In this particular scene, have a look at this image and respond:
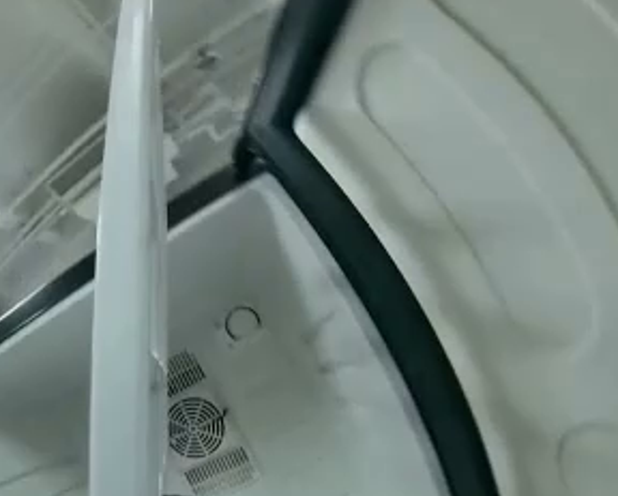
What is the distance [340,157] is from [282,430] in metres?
0.33

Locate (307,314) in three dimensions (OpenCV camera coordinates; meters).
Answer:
(0.001, 0.066, 0.340)

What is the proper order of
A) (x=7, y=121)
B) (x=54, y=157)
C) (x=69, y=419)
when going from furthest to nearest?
(x=54, y=157) > (x=7, y=121) > (x=69, y=419)

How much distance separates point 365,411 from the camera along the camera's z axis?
0.32 m

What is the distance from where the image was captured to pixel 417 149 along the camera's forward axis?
166mm

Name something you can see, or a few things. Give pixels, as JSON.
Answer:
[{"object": "shelf", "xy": [125, 297]}]

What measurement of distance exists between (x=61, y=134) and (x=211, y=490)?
2.98m

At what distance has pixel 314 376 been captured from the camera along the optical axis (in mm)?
403

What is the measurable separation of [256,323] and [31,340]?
0.28m

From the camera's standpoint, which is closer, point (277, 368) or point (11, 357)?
point (11, 357)

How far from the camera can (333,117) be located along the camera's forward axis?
0.611ft

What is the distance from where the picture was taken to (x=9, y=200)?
2.18 metres

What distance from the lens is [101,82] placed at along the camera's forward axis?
2.22 metres

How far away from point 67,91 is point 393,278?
9.384 ft

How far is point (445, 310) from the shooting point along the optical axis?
16.8 centimetres

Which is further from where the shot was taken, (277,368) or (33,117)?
(33,117)

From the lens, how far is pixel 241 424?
0.37 m

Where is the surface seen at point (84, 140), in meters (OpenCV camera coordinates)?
(-1.474, -0.872, 1.984)
